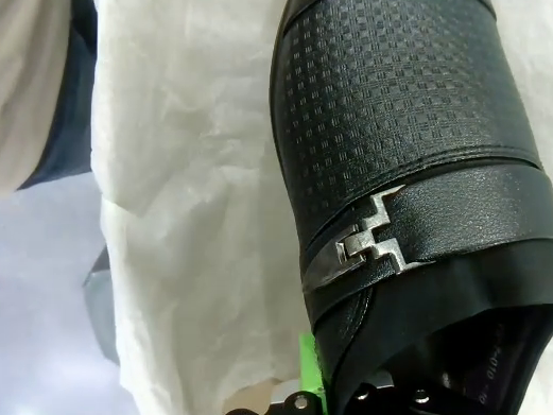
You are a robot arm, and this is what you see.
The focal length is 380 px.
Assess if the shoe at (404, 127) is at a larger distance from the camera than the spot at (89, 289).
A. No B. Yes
A. No
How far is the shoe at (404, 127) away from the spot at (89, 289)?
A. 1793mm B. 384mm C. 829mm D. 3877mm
C. 829mm
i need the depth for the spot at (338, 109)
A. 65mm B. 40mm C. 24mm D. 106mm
D. 106mm
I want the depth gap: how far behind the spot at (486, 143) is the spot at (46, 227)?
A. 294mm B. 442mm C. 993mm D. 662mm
C. 993mm
